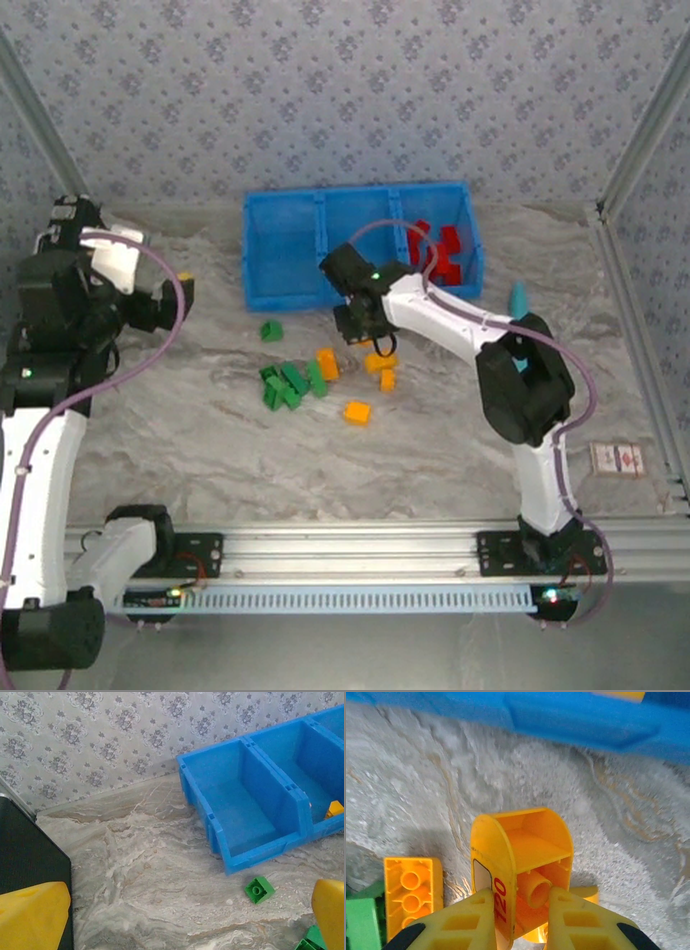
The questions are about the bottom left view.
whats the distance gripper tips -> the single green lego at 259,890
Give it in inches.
13.5 inches

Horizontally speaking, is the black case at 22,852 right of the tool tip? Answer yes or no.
no

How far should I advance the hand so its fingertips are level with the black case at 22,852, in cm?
19.3 centimeters

